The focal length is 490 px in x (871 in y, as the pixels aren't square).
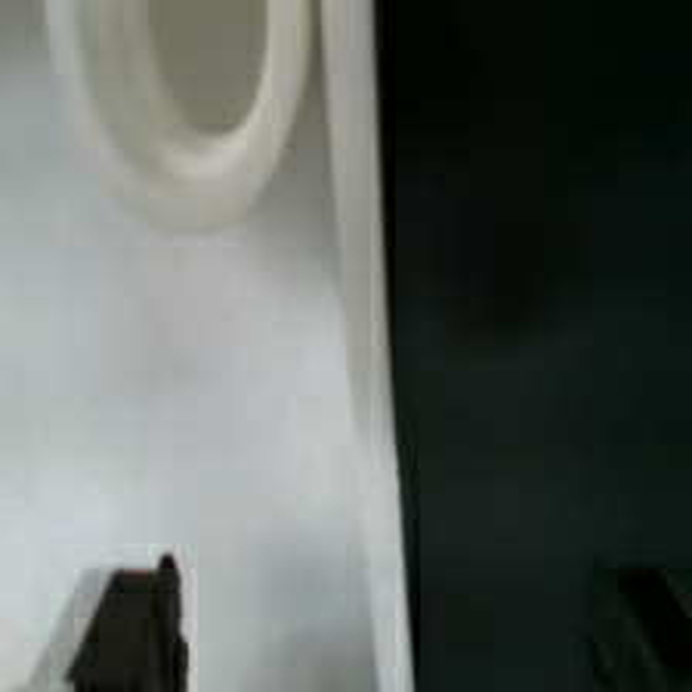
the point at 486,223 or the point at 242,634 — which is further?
the point at 242,634

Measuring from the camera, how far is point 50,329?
0.325ft

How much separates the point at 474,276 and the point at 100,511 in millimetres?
88

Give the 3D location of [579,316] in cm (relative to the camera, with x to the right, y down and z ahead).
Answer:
(4.7, -0.3, 10.2)

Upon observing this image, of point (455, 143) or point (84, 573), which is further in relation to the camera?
point (84, 573)

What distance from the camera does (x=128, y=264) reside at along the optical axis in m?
0.096

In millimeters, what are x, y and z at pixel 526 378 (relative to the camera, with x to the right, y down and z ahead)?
(38, 5, 105)

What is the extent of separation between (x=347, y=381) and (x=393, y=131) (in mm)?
30

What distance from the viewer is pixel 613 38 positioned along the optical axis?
0.089m

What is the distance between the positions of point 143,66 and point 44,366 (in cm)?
4.3

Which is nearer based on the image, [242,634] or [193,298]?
[193,298]

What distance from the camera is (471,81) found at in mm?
91

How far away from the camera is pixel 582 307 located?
0.333 feet

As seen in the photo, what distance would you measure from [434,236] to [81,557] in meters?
0.091

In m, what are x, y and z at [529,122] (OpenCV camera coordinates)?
(0.034, -0.023, 0.093)

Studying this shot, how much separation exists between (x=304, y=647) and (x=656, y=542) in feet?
0.280

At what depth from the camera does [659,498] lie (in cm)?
11.3

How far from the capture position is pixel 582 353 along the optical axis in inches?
4.09

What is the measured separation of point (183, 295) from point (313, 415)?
0.098ft

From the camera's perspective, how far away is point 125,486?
0.110m

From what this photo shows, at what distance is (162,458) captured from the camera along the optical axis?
0.352 ft
